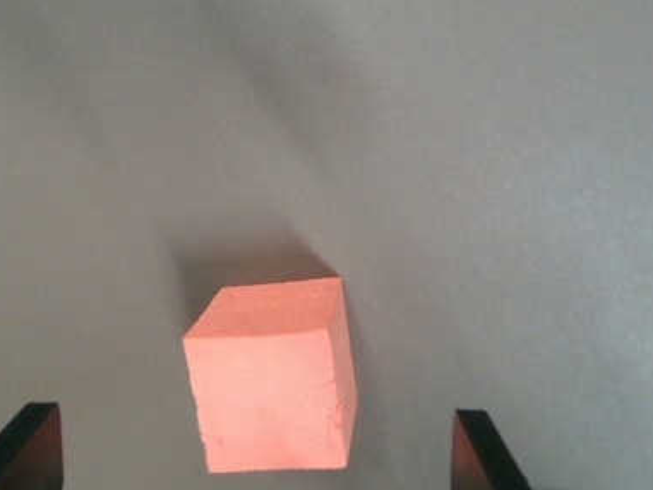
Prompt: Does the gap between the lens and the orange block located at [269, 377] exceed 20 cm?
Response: yes

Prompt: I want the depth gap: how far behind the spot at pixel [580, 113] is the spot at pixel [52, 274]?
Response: approx. 5.0 cm

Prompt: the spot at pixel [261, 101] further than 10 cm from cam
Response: yes

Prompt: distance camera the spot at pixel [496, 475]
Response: approx. 12.6 cm

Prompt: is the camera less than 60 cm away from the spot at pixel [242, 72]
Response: yes

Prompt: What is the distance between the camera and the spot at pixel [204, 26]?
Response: approx. 28.7 cm

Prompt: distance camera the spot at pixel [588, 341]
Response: approx. 30.8 cm

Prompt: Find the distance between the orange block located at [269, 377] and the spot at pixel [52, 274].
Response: approx. 13.7 cm

